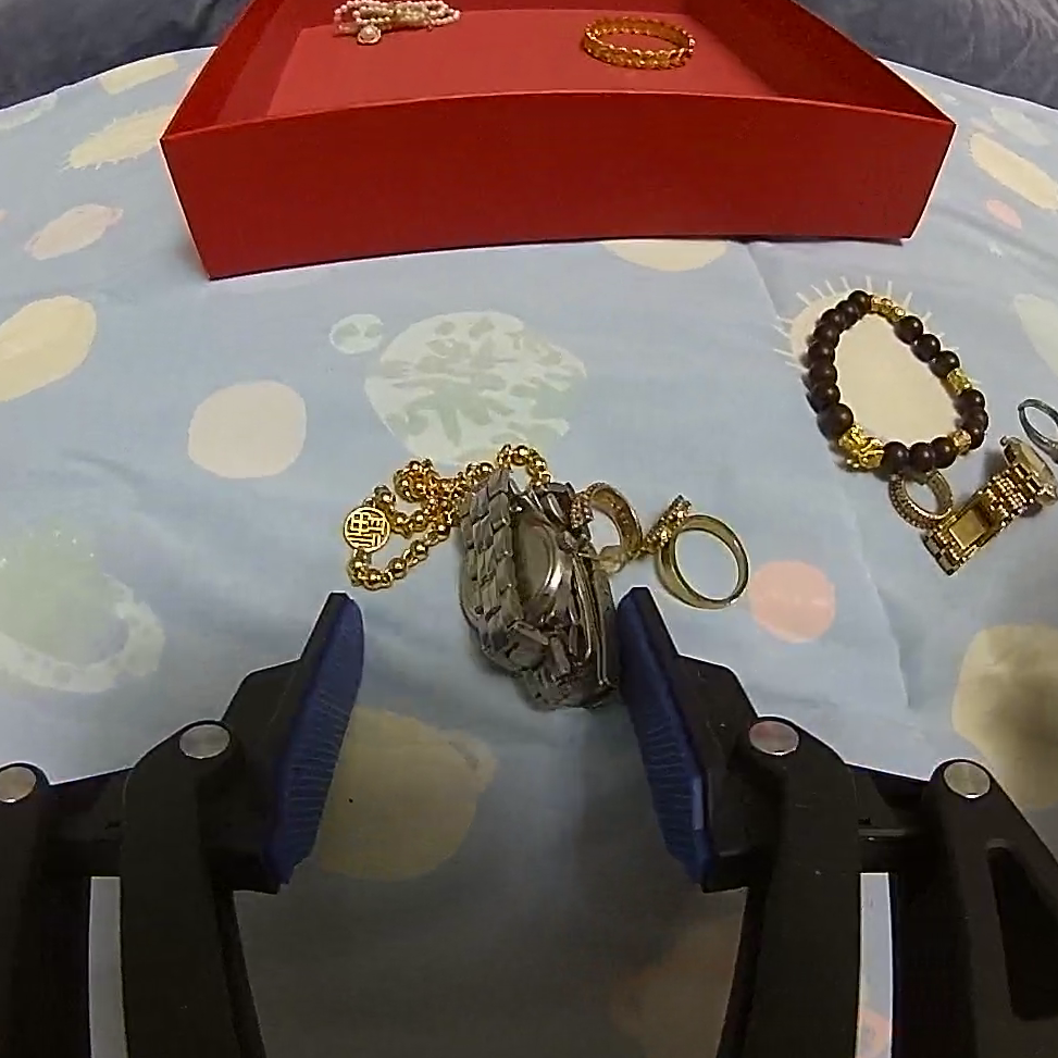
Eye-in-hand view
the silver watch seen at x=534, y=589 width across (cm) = 2.8
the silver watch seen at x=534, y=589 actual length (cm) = 4.2
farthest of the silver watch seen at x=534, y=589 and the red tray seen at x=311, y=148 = red tray
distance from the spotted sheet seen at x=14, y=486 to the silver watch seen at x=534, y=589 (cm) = 13.4
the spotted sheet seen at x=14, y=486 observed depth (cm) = 14.2
